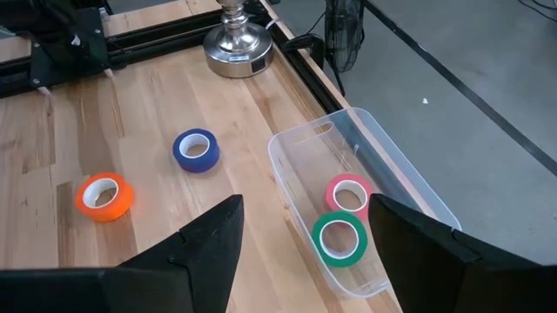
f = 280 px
Hand placement for shoving the pink roll at (350, 193) toward the gripper: left or right side of it, from the camera's view?
Answer: right
From the camera's view, which side of the gripper is the pink roll at (350, 193) on, left or right?
Answer: right
To keep clear of the green roll at (338, 239), should the operator jog the gripper to the left or right, as seen in the camera image?
Answer: left
Would a small move of the gripper to the camera's left take it farther from the green roll at (338, 239)?
Answer: yes
